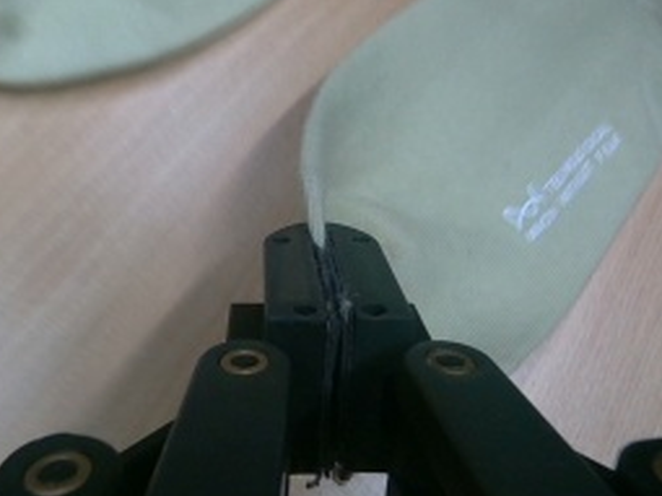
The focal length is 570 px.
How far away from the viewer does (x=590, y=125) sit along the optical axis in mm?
157

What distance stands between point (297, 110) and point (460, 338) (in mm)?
72

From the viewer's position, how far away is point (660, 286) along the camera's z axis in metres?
0.151

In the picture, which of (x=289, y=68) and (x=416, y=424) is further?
(x=289, y=68)

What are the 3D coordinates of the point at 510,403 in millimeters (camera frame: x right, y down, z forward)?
(20, 18, 68)

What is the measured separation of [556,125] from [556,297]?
4.9 centimetres

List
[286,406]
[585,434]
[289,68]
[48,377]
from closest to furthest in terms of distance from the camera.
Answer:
[286,406] → [48,377] → [585,434] → [289,68]

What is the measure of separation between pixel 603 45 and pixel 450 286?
0.327ft

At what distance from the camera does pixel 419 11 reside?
15.3 cm

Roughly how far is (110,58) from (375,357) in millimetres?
109

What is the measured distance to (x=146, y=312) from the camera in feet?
0.392

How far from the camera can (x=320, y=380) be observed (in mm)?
81

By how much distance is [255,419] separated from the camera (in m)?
0.062

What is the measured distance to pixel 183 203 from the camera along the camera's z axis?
13.1 centimetres

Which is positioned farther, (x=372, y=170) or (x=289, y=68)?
(x=289, y=68)

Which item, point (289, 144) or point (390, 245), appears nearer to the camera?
point (390, 245)

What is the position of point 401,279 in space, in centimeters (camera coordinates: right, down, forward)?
(1.4, 0.6, 11.8)

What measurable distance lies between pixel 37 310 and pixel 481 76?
0.405 ft

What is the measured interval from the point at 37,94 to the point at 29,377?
70 mm

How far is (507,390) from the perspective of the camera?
2.78 inches

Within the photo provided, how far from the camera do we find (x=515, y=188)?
14.0 cm

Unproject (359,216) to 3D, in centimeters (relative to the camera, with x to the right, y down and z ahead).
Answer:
(0.6, -0.7, 12.5)

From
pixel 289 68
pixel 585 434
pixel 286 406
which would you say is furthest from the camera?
pixel 289 68
